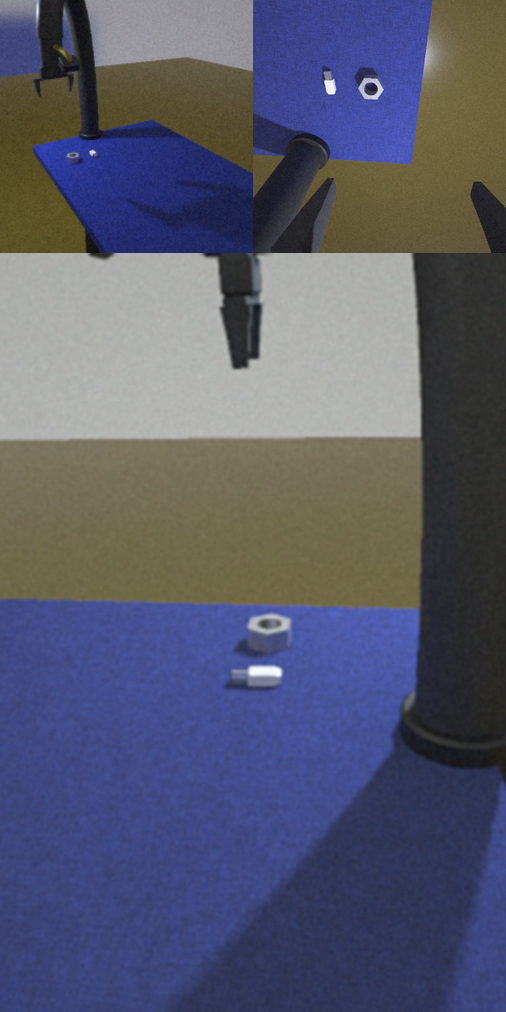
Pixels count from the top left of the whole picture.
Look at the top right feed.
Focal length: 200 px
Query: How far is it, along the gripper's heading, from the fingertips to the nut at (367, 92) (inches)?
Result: 9.4 in
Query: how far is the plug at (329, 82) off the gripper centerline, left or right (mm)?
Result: Left: 121 mm
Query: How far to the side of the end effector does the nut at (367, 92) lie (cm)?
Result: Left: 5.4 cm
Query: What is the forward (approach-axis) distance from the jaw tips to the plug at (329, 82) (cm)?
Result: 23.8 cm
